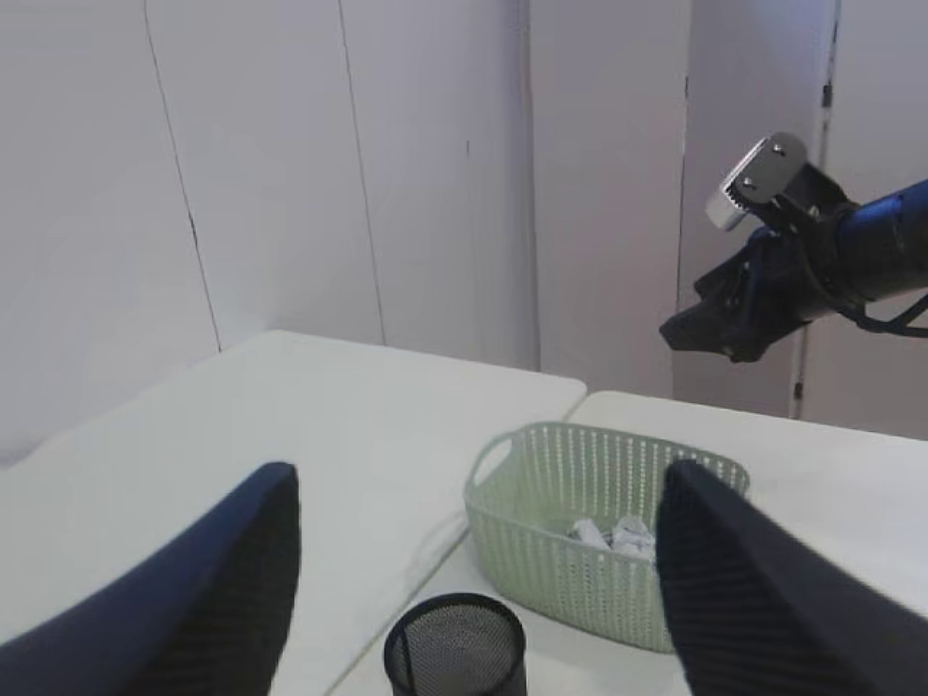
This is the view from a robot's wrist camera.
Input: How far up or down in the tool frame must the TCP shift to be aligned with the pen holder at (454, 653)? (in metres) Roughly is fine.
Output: You'd move 0.29 metres down.
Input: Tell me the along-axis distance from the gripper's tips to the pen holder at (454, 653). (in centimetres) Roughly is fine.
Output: Still 25 centimetres.
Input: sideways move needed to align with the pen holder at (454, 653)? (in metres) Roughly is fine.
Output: 0.01 metres to the left.
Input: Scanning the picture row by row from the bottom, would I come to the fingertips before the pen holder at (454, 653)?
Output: No.
